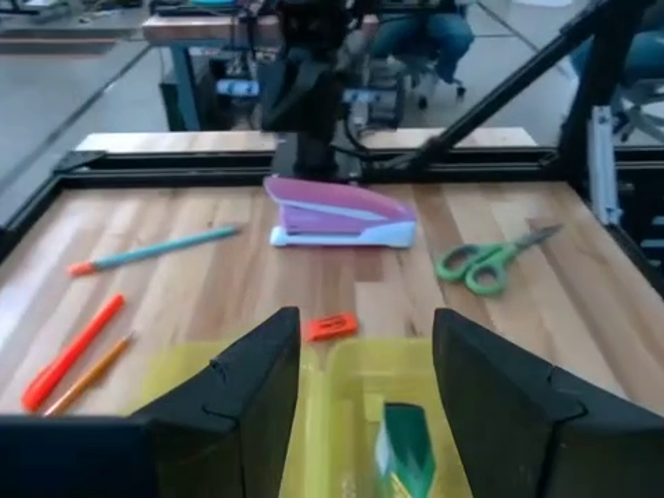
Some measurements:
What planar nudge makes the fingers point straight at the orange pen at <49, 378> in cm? Left 25.8 cm, down 17.8 cm
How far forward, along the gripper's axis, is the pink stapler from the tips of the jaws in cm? 38.8 cm
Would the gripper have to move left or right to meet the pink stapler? Left
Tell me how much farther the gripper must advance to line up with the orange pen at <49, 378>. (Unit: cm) 22.8 cm
